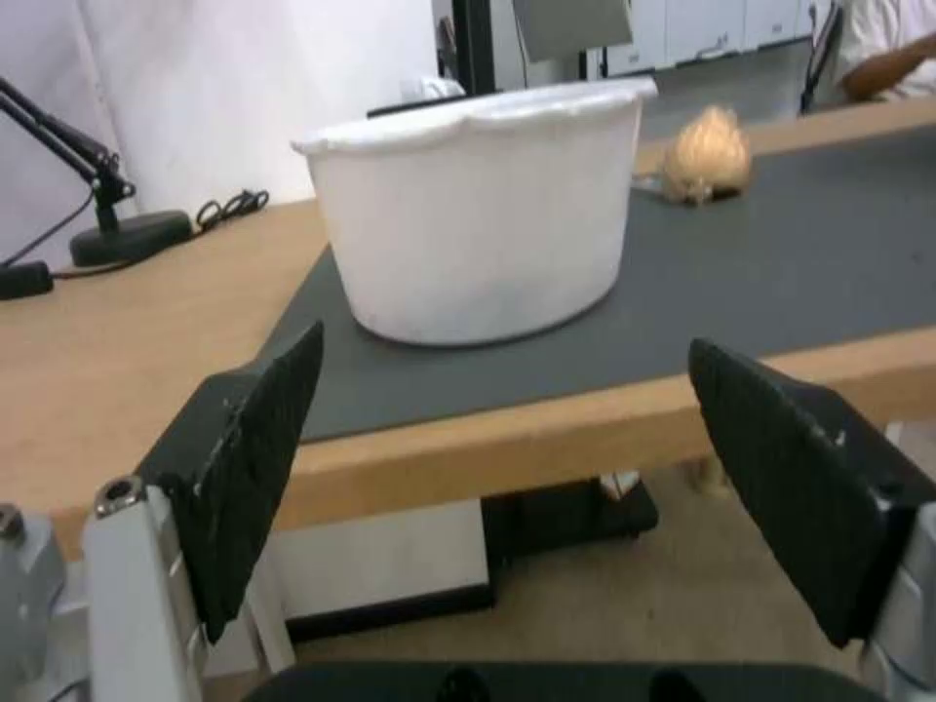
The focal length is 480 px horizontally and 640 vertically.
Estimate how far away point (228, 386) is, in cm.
9.9
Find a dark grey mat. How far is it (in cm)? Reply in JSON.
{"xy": [829, 254], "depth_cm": 34.1}
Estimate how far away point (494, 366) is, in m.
0.281
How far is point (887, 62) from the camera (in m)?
1.649
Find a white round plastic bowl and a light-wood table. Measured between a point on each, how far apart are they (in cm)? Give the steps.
White round plastic bowl: at (478, 214), depth ≈ 25.6 cm
Light-wood table: at (128, 342), depth ≈ 39.2 cm
Gap across the image ≈ 29.3 cm
Depth gap = 39.2 - 25.6 = 13.6 cm
Distance = sqrt(gap across the image^2 + depth gap^2) = sqrt(29.3^2 + 13.6^2) = 32.3 cm
